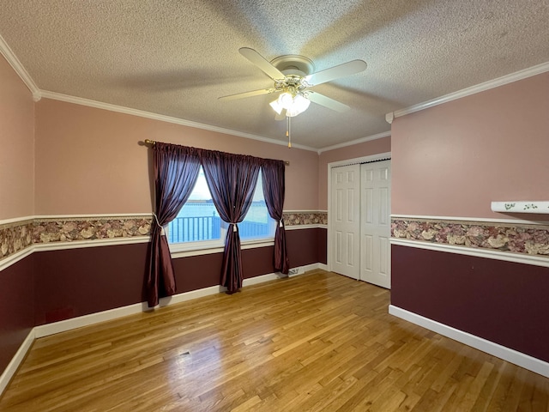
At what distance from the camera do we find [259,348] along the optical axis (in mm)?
2164

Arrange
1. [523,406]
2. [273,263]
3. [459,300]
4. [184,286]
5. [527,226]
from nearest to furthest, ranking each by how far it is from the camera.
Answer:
[523,406], [527,226], [459,300], [184,286], [273,263]

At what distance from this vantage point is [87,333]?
2379 mm

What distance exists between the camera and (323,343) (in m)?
2.24

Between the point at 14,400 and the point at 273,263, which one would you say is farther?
the point at 273,263

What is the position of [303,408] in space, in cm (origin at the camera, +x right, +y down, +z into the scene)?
(19, 131, 153)

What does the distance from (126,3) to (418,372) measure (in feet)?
10.4

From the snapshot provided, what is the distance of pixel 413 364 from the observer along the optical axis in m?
1.96

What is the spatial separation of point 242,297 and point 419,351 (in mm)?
2093

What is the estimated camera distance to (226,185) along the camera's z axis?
3.39m

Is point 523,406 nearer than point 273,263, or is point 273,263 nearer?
point 523,406

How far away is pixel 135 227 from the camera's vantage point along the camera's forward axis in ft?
9.23

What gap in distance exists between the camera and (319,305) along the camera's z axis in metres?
3.05

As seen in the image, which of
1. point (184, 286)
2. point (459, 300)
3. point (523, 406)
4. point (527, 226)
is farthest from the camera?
point (184, 286)

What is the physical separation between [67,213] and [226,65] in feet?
7.24

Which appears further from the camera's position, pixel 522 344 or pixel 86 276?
pixel 86 276

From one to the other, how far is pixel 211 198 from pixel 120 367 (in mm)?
2068

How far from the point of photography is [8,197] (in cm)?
176

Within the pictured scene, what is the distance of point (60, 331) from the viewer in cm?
238

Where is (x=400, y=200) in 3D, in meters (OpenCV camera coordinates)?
(1.47, -0.07, 2.76)

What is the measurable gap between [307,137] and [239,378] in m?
3.26

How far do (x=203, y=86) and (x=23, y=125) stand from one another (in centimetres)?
159

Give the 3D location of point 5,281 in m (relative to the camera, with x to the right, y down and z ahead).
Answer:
(-1.95, 0.55, 1.71)
